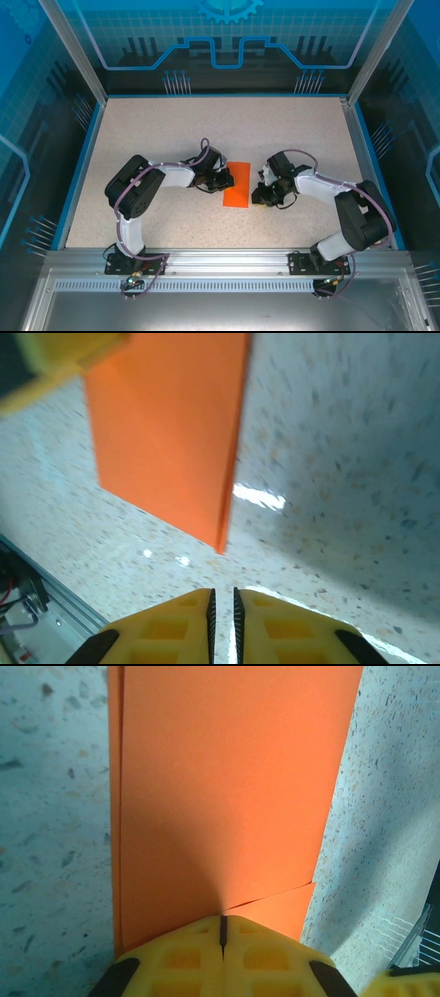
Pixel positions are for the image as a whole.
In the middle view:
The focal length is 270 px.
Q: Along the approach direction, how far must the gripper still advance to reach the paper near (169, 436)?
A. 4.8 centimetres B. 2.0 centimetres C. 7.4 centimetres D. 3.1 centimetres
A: A. 4.8 centimetres
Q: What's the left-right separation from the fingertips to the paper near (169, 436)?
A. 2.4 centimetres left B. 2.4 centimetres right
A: A. 2.4 centimetres left
